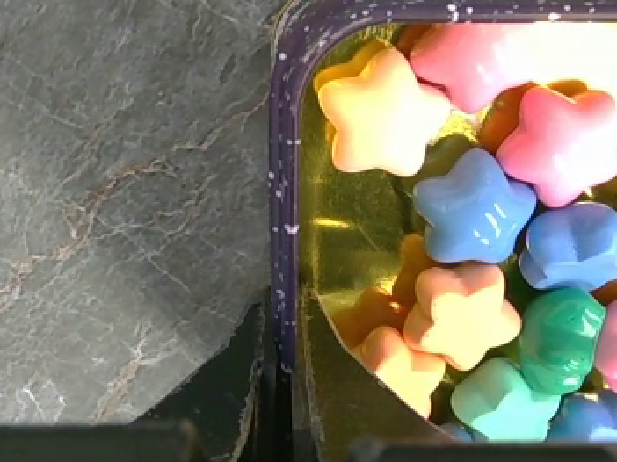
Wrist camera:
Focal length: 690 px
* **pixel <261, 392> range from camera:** 89 millimeters
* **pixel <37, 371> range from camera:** 168 millimeters
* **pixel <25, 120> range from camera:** 142 millimeters
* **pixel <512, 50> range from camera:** 122 millimeters
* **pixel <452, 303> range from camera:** 138 millimeters
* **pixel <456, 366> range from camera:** 146 millimeters
